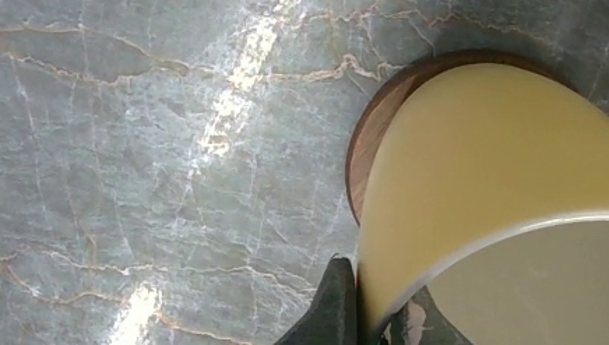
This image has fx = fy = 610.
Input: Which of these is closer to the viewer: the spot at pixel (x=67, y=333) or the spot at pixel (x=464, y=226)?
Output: the spot at pixel (x=464, y=226)
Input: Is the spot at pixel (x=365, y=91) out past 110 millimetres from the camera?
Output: yep
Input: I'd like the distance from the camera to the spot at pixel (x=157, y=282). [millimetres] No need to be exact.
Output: 249 millimetres
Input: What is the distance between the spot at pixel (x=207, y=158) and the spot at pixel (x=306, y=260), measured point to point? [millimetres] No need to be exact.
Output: 54 millimetres
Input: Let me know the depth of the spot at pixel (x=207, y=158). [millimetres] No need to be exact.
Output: 225 millimetres
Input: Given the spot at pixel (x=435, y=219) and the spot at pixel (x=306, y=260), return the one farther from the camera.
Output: the spot at pixel (x=306, y=260)
